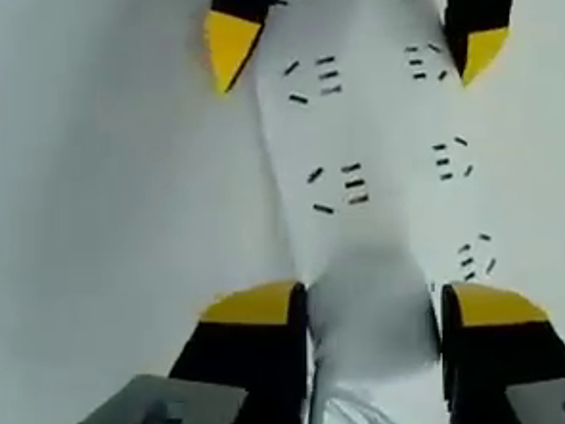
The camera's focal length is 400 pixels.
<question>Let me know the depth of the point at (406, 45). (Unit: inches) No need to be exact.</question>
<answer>Approximately 6 inches</answer>
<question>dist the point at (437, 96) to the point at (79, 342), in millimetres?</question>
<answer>Approximately 205 millimetres</answer>
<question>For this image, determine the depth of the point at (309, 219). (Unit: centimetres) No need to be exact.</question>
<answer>Approximately 16 centimetres</answer>
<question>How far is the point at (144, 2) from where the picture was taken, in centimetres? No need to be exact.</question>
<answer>Approximately 18 centimetres</answer>
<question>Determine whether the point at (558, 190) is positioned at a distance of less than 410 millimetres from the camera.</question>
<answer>Yes</answer>
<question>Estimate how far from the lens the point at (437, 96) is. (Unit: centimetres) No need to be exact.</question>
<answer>Approximately 16 centimetres</answer>
